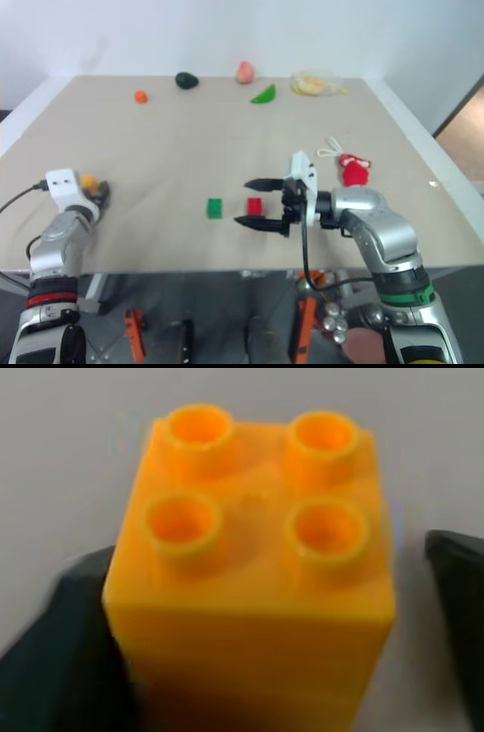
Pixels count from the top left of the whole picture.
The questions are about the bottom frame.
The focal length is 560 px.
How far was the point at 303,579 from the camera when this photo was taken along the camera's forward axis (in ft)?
0.204

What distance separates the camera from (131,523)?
0.227ft

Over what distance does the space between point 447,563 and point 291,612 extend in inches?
1.61

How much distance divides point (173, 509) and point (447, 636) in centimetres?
5.4

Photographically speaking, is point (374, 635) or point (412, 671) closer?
point (374, 635)

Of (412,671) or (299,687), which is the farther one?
(412,671)

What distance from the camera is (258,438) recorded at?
78 millimetres

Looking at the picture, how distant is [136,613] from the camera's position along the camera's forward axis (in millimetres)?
63

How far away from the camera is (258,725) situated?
8.0 centimetres

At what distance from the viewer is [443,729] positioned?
87 mm

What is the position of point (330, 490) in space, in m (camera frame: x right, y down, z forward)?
(0.011, -0.008, 0.072)

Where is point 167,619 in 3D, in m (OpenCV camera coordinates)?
(-0.008, 0.008, 0.063)

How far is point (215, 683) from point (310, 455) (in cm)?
3.1

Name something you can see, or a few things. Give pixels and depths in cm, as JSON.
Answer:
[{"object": "yellow-orange cube", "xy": [252, 574], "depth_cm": 6.4}]

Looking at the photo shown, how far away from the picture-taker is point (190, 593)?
0.062 m

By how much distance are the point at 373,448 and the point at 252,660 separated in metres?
0.033

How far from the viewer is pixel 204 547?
0.061 metres
